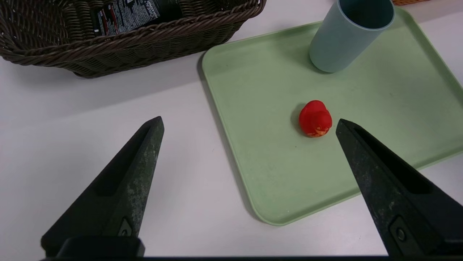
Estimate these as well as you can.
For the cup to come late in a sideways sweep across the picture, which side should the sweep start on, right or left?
Left.
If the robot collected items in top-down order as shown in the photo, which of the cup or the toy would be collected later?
The toy.
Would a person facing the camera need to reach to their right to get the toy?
No.
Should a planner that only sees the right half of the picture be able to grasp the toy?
Yes.
